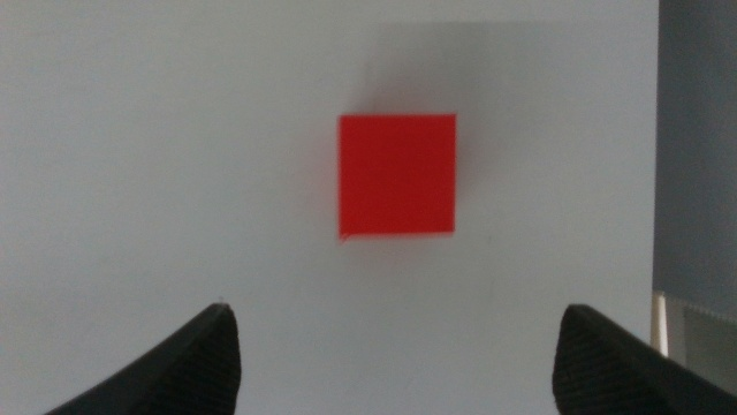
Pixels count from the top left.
For a two-finger grasp, how wide is the red cube? A rough figure will do.
5 centimeters
what is distance of the red cube to the camera
A rough figure will do.
21 centimeters
